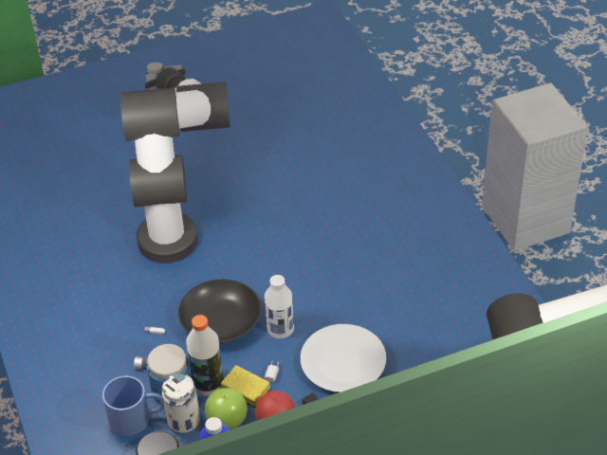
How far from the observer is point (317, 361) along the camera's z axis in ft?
8.745

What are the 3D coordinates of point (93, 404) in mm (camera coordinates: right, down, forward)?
(-428, 361, 2615)

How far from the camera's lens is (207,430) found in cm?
241.6

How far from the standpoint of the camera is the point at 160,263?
9.442 ft

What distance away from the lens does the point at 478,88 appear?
440.6 cm

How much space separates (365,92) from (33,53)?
0.983 metres

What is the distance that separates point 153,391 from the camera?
2599 mm

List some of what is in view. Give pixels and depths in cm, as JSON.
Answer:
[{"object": "jar", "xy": [180, 403], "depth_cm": 248.7}, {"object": "bowl", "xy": [221, 308], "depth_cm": 277.6}]

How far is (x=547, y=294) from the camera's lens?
12.318ft

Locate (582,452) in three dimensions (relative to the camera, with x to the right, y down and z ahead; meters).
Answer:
(0.493, 0.397, 2.264)

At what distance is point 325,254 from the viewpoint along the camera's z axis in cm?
288.2

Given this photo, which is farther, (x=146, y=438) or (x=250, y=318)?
(x=250, y=318)

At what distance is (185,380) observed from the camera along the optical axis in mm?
2503

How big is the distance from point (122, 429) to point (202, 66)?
1161mm

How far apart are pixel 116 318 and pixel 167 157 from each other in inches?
14.36

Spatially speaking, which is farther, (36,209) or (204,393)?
(36,209)

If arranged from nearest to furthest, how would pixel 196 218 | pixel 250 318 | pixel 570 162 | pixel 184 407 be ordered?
pixel 184 407, pixel 250 318, pixel 196 218, pixel 570 162

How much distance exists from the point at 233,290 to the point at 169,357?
0.939 feet
